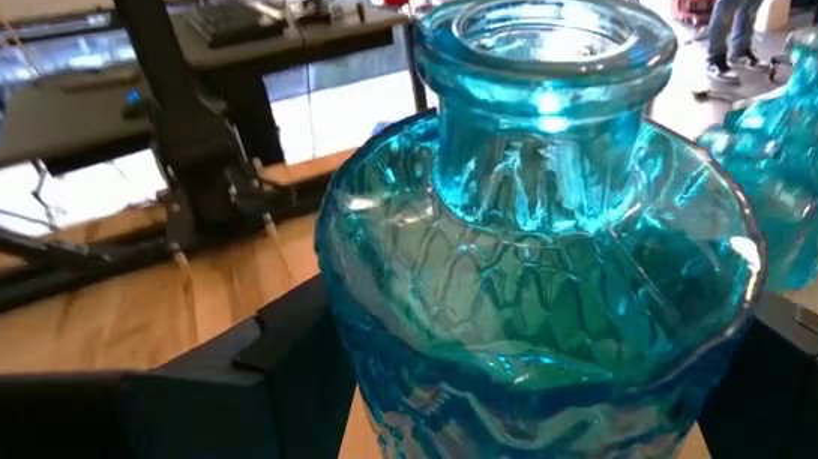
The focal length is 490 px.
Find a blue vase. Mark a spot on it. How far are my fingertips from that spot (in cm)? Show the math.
Where the fingertips would meet: pixel (513, 271), depth ≈ 10.9 cm
Blue vase: pixel (541, 248), depth ≈ 6.7 cm
Forward = object depth - fingertip depth = 6.7 - 10.9 = -4.2 cm
Right of the fingertips ≈ 0.0 cm
Down from the fingertips ≈ -1.0 cm
Distance = √(forward² + right² + down²) = √((-4.2)² + 0.0² + (-1.0)²) = 4.3 cm
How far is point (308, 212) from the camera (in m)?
0.660
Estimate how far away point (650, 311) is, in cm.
6.4
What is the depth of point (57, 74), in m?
1.175
